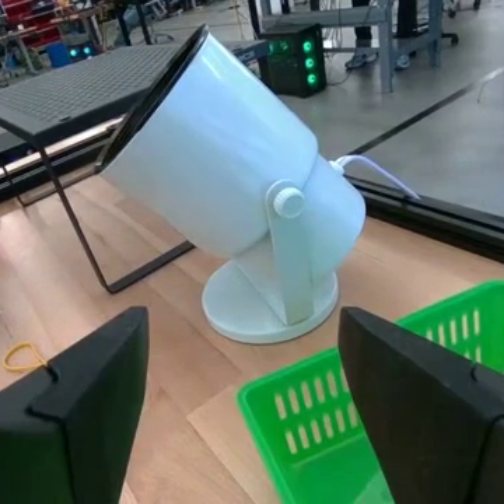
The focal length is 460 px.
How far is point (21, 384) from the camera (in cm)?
6.8
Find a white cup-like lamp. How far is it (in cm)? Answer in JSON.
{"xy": [210, 156], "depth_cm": 23.5}
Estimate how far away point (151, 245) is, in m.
0.467
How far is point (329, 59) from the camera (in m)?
3.709
